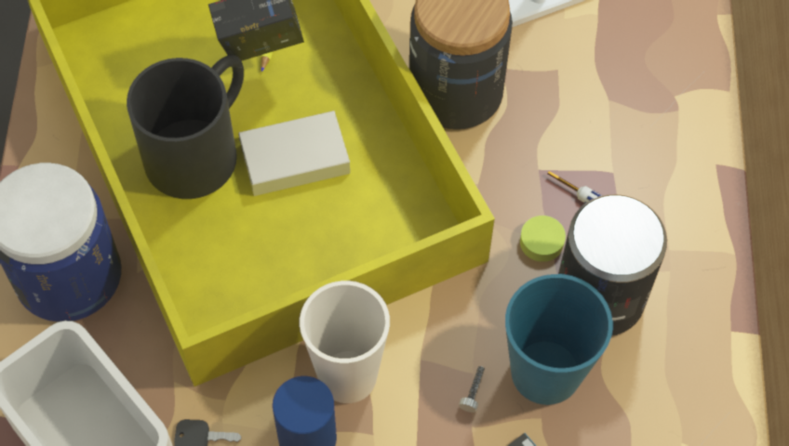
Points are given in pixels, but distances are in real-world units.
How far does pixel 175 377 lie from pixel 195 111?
0.776 feet

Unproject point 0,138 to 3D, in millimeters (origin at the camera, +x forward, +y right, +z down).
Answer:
(2114, -569, -122)

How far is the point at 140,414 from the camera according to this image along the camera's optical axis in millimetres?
1083

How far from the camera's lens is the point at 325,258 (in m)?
1.201

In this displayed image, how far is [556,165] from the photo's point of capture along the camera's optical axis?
124.8cm

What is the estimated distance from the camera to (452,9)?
1170 millimetres

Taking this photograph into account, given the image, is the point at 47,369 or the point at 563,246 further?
the point at 563,246

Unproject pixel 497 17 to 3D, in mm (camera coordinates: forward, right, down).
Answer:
(1167, 82, -164)

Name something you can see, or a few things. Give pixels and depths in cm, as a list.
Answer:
- key (199, 434): 112.8 cm
- cylinder (304, 413): 106.4 cm

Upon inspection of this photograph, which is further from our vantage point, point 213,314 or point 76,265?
point 213,314

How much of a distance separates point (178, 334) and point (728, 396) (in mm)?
432

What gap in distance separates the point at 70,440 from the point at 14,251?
0.518 feet

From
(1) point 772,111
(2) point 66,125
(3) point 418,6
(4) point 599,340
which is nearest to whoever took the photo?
(4) point 599,340

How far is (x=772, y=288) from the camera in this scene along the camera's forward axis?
1.449m

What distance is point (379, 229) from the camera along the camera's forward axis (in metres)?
1.215

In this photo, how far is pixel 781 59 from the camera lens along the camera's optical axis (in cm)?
145.1

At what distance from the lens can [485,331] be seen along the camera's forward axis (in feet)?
3.855

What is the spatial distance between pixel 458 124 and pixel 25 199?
37.1 centimetres
